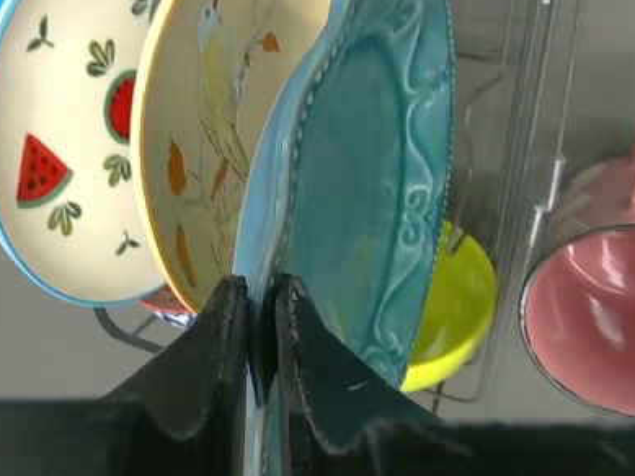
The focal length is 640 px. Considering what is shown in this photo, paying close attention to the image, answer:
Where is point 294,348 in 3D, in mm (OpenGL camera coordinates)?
(-4, -17, -102)

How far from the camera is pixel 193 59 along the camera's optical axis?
24.5 cm

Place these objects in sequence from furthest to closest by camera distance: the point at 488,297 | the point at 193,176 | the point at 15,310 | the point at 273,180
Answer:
the point at 15,310 → the point at 488,297 → the point at 193,176 → the point at 273,180

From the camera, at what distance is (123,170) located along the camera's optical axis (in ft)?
1.13

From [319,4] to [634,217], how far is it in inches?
7.41

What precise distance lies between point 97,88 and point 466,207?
8.96 inches

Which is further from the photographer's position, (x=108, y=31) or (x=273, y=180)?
(x=108, y=31)

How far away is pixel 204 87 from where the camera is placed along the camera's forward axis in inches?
10.40

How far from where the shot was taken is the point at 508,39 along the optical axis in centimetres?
35.5

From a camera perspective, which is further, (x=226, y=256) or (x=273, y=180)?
(x=226, y=256)

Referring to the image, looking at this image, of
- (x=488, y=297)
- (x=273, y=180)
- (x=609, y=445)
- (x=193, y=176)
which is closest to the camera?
(x=609, y=445)

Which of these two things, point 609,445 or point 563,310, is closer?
point 609,445

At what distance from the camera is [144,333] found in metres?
0.56

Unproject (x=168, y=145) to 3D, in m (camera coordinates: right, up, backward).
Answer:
(-0.057, 0.036, -0.241)

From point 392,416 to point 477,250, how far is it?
287mm

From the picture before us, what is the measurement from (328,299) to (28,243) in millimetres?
171

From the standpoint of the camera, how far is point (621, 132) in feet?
1.15

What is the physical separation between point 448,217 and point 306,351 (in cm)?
31.7

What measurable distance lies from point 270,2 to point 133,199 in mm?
134

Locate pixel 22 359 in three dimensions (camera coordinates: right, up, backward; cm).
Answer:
(-31.6, -13.0, -65.9)

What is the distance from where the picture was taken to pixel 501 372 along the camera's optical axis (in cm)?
43.1

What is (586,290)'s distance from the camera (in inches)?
14.25

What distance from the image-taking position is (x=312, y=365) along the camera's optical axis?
9.4 centimetres
